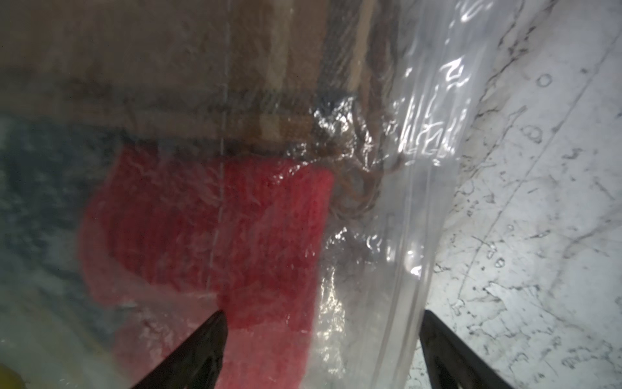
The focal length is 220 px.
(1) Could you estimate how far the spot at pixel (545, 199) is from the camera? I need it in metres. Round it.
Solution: That's 0.10m.
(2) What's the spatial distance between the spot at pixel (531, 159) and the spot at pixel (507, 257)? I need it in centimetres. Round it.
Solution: Roughly 4cm in a straight line.
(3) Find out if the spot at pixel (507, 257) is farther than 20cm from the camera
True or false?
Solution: false
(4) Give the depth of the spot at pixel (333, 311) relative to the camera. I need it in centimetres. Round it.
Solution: Estimated at 12cm.
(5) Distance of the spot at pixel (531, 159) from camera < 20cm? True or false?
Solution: true
